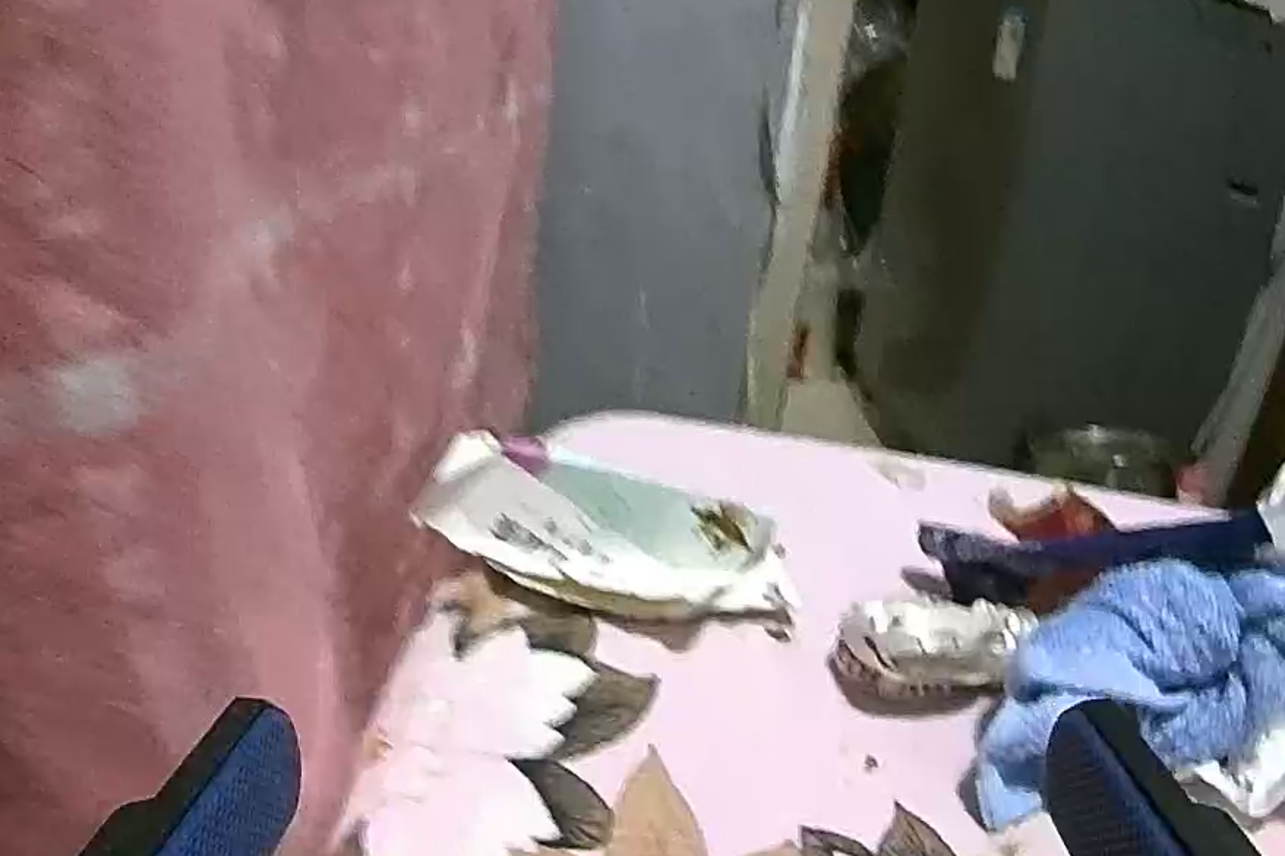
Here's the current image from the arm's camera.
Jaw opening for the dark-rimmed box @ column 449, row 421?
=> not in view
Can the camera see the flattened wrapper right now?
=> yes
